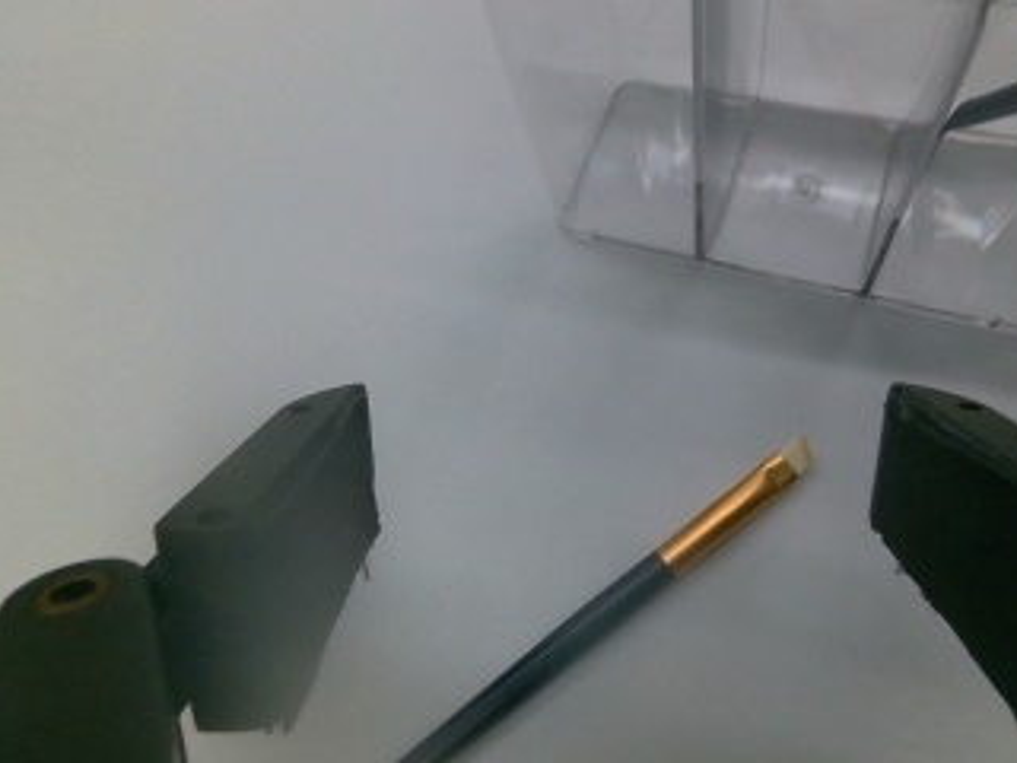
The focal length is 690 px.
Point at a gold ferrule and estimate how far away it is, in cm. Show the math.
Location: (764, 484)
Edges: (666, 565), (790, 465)
Size in the image = sqrt((790 - 666)^2 + (565 - 465)^2) = 159 px
Real size ≈ 3.5 cm
Depth = focal length * real size / size in the image = 690 * 3.5 / 159 = 15.2 cm
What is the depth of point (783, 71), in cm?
11.5
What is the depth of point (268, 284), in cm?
20.1
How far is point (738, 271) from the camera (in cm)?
17.6
